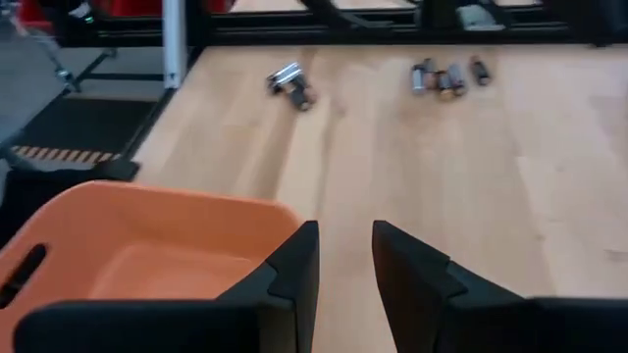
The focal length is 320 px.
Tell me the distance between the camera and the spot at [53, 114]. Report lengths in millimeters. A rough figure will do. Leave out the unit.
1782
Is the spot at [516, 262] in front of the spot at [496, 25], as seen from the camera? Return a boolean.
True
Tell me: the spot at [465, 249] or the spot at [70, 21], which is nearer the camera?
spot at [465, 249]
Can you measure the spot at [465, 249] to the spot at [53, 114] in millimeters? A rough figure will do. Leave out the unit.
2252
